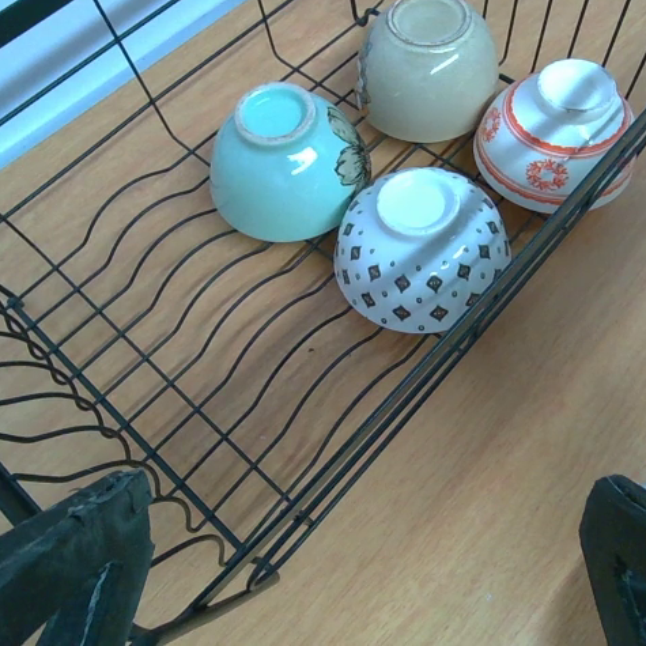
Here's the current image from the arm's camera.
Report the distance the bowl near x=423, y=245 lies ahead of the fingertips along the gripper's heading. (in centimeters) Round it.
Around 22 centimeters.
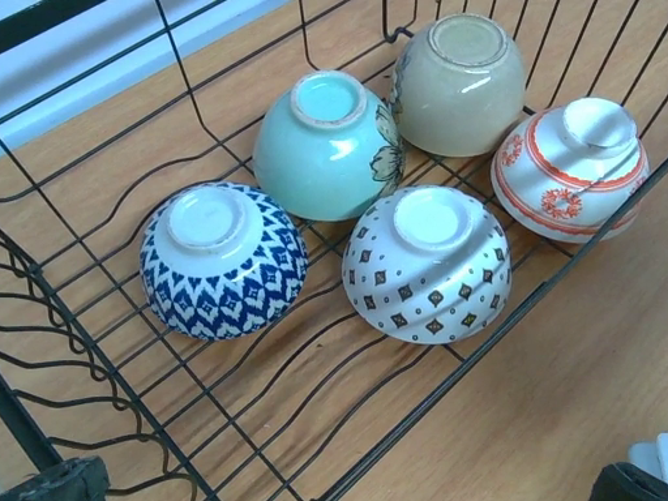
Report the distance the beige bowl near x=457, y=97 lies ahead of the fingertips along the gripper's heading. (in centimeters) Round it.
Around 33 centimeters.
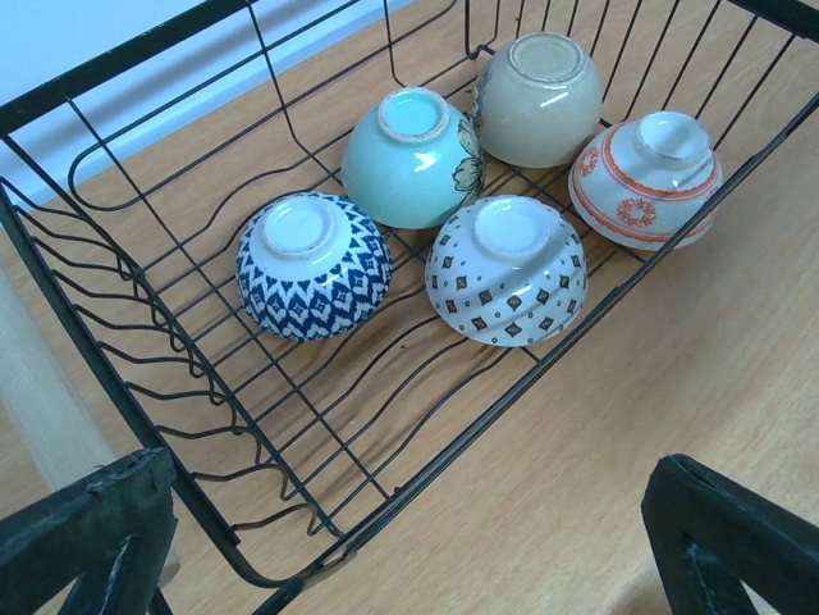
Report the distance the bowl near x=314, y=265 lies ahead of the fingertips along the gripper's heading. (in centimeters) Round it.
Around 23 centimeters.
